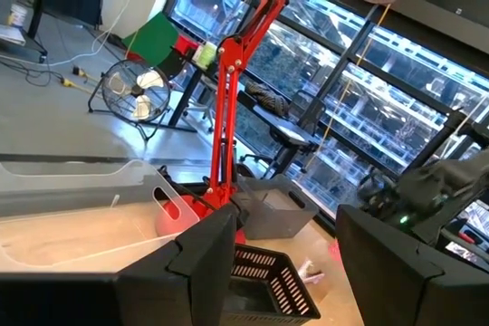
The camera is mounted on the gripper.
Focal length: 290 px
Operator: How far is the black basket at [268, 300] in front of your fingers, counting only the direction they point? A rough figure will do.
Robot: 0.24 meters
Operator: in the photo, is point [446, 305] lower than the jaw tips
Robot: yes
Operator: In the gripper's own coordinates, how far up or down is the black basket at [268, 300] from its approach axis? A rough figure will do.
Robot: down 0.28 meters
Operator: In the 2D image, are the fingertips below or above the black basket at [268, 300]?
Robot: above
